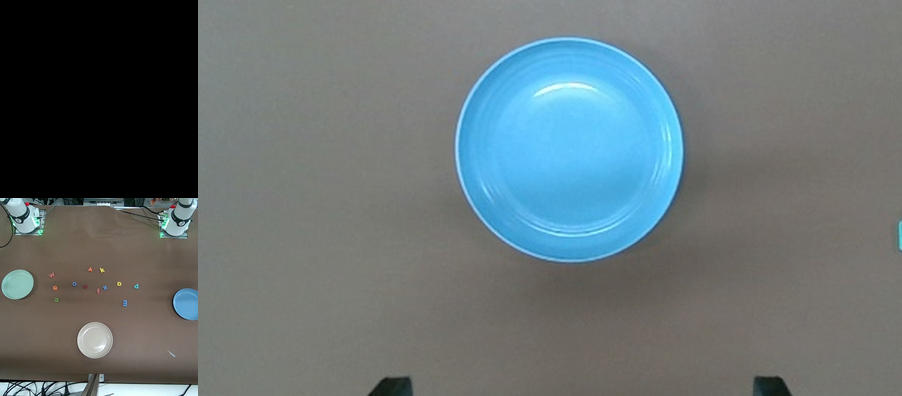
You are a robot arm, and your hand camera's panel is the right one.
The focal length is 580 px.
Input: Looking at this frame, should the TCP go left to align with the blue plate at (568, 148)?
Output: Yep.
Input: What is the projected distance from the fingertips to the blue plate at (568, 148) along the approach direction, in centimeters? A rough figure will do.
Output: The blue plate at (568, 148) is 36 centimeters ahead.
